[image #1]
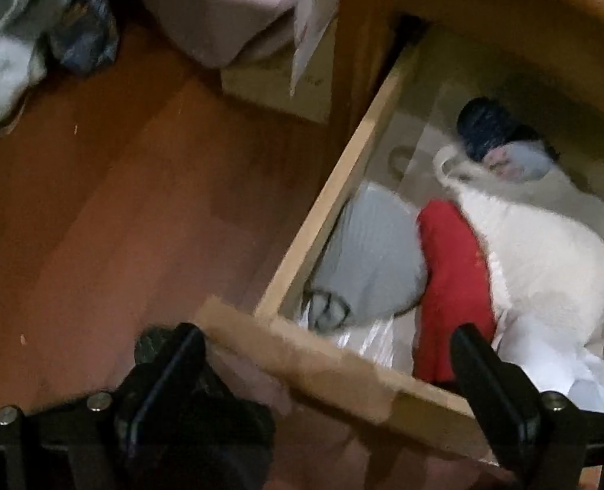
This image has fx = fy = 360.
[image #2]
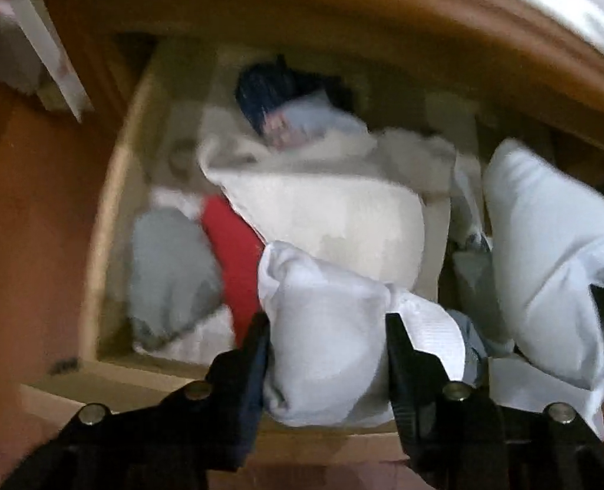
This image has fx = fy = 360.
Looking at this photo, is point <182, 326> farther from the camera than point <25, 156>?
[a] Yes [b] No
[b]
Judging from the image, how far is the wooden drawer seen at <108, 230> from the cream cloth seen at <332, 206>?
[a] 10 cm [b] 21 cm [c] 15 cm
[c]
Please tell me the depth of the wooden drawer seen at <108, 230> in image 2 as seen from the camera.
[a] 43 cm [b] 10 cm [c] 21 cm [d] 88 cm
[c]
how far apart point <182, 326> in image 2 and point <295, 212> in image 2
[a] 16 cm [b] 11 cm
[b]
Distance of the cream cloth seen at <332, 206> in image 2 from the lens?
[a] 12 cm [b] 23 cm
[b]
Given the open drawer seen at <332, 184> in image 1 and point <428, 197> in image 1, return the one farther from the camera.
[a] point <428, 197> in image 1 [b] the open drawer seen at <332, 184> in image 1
[a]
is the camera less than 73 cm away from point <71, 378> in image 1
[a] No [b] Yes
[b]
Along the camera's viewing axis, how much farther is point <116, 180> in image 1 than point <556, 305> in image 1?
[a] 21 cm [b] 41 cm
[b]
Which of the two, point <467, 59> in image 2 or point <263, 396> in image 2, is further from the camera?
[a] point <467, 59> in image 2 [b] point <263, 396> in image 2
[a]
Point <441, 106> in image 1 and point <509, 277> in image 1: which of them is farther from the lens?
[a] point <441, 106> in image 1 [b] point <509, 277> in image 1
[a]
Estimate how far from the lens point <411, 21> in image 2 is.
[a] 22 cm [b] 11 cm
[b]
